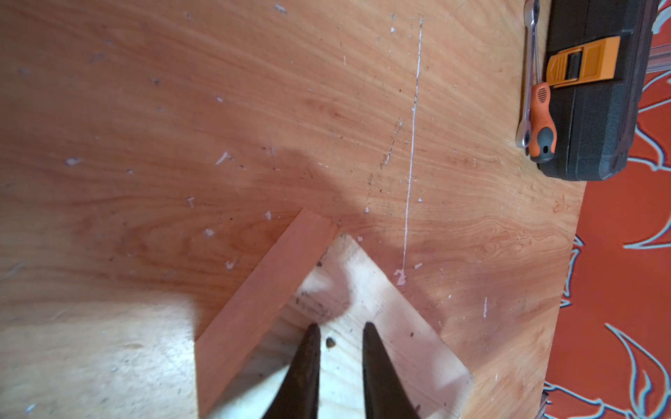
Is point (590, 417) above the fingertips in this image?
No.
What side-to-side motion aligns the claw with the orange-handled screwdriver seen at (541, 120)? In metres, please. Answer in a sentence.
The lateral shift required before the jaws line up with the orange-handled screwdriver seen at (541, 120) is 0.228 metres to the right.
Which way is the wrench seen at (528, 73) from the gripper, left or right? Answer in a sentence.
Relative to the gripper, the wrench seen at (528, 73) is on the right.
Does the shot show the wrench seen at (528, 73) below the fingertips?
No.
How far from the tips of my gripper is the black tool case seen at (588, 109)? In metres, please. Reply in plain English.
Straight-line range from the fingertips to the black tool case seen at (588, 109): 0.358 metres.
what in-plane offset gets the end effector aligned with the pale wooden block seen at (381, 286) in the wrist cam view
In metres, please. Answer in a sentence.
To aim the arm at the pale wooden block seen at (381, 286), jog it 0.020 metres to the right and 0.005 metres up.
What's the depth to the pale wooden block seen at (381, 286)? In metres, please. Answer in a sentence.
The distance between the lens and the pale wooden block seen at (381, 286) is 0.111 metres.
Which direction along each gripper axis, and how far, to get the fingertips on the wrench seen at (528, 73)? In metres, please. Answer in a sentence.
The TCP reaches the wrench seen at (528, 73) after a tool-frame translation of 0.207 metres to the right, 0.091 metres up and 0.226 metres forward.
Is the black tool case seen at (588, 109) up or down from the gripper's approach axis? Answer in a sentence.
For pointing at the black tool case seen at (588, 109), the required vertical shift in the gripper's frame is up.
